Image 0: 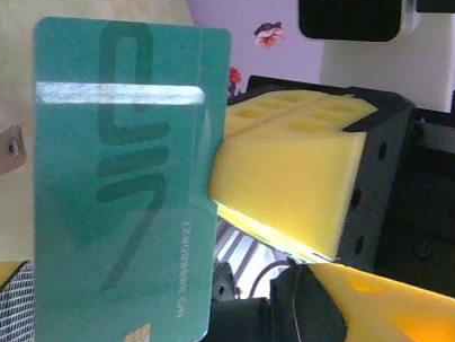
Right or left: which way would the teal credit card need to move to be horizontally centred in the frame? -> Right
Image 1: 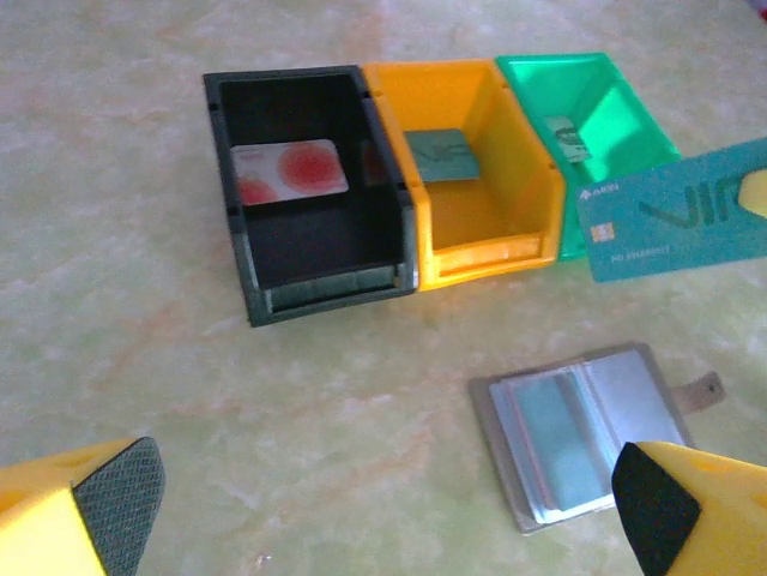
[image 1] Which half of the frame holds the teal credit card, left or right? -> Right
